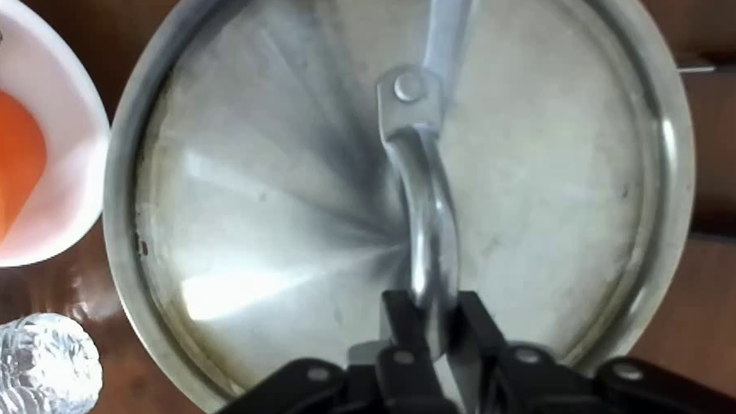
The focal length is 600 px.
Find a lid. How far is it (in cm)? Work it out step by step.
Pixel: (536, 99)
Edge pixels: (106, 202), (691, 128)
Size in pixels = √((691 - 106)² + (202 - 128)²) = 590 px
True size ≈ 17.8 cm
Distance from the camera = focal length × true size / size in pixels = 600 × 17.8 / 590 = 18.1 cm
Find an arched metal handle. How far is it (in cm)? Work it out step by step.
Pixel: (408, 85)
Edge pixels: (405, 66), (438, 357)
Size in pixels = √((438 - 405)² + (357 - 66)²) = 293 px
True size ≈ 8.1 cm
Distance from the camera = focal length × true size / size in pixels = 600 × 8.1 / 293 = 16.6 cm
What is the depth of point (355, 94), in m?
0.172
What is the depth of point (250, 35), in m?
0.169
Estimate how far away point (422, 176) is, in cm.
16.2
